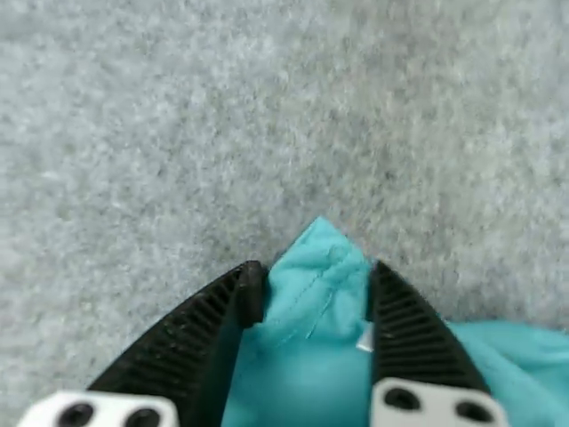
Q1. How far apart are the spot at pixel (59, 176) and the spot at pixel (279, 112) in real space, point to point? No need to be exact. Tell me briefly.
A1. Somewhere around 0.08 m.

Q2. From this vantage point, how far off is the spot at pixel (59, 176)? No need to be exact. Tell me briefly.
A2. That's 0.14 m.

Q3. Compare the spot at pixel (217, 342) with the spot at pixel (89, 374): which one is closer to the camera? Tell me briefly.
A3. Pretty sure it's the spot at pixel (217, 342).

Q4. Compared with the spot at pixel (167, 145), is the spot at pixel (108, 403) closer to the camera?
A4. yep

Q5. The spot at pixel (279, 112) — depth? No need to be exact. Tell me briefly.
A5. I'd estimate 0.15 m.

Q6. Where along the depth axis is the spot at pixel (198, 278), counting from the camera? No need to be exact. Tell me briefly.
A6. 0.14 m, roughly.

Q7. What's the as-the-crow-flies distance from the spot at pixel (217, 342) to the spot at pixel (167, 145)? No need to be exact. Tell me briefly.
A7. About 0.08 m.

